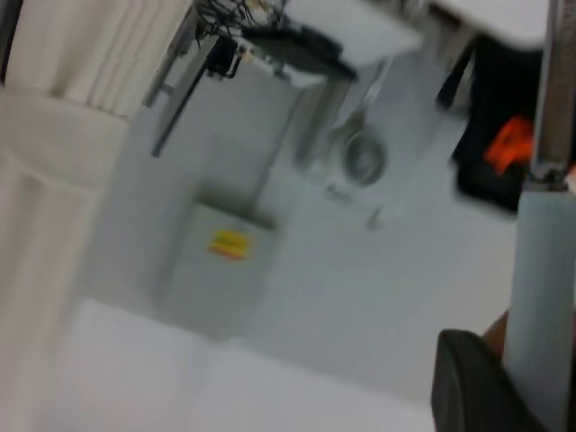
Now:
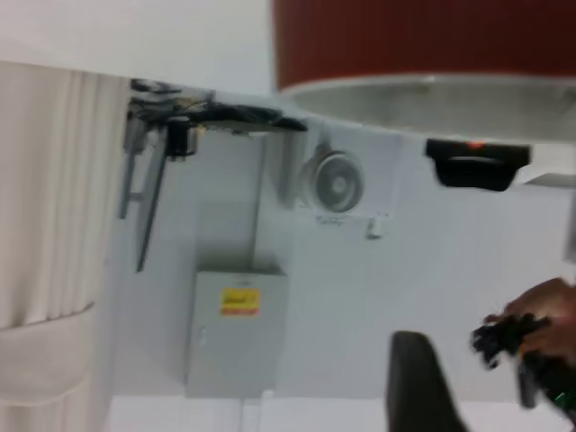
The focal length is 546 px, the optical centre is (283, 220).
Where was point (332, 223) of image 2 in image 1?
[339, 199]
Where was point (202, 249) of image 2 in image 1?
[205, 184]
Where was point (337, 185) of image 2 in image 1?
[363, 159]
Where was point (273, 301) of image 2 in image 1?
[257, 256]
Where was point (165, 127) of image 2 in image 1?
[215, 37]
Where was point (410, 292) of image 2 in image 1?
[391, 290]
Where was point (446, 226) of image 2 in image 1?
[446, 238]
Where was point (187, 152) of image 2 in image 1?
[227, 73]
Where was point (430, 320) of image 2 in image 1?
[401, 323]
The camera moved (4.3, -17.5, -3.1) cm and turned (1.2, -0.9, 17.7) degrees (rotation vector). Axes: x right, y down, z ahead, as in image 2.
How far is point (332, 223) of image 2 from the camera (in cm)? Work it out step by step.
In image 1: (339, 199)
Lens distortion: small
Corrected for the turn = (339, 199) rotated by (-1.2, 0.9, -17.7) degrees = (340, 193)
Parallax in y = 193 - 223 = -30 px
Pixels from centre = 193 - 220 = -27 px
Depth = (focal length × move down - pixels from centre × move ahead) / parallax = (546 × (-17.5) - (-27) × (-3.1)) / (-30) = (-9555 - 83.7) / (-30) = -9638.7 / (-30) = 321.3 cm
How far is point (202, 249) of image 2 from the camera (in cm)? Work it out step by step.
In image 1: (205, 184)
Lens distortion: small
Corrected for the turn = (205, 184) rotated by (-1.2, 0.9, -17.7) degrees = (208, 219)
Parallax in y = 219 - 249 = -30 px
Pixels from centre = 219 - 220 = -1 px
Depth = (focal length × move down - pixels from centre × move ahead) / parallax = (546 × (-17.5) - (-1) × (-3.1)) / (-30) = (-9555 - 3.1) / (-30) = -9558.1 / (-30) = 318.6 cm
